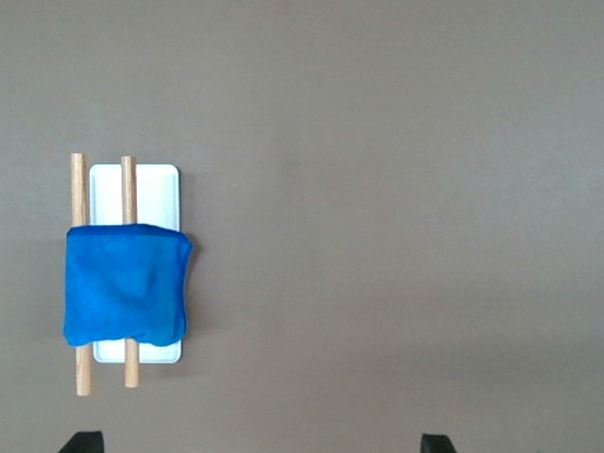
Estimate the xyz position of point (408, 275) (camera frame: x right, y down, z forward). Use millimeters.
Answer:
(130, 61, 655)

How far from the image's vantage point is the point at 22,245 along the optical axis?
64.6 cm

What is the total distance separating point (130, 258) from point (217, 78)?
0.246 meters

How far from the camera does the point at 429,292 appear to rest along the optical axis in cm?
65.5

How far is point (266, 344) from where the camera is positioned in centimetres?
65.0

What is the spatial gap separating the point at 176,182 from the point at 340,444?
37.9cm

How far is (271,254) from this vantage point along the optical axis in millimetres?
652

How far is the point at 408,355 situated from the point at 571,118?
35.1 centimetres

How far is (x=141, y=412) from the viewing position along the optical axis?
647mm

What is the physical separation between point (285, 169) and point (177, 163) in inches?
5.12

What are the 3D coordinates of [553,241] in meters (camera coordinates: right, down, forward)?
(0.309, 0.018, 0.658)

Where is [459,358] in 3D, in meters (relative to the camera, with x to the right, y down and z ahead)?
(0.195, 0.164, 0.655)

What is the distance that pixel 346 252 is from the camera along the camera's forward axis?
25.72 inches

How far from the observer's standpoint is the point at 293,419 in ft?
2.133

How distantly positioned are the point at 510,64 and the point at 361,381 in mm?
426

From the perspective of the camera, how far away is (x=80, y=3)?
649 millimetres

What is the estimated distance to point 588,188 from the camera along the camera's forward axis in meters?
0.660

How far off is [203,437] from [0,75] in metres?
0.503
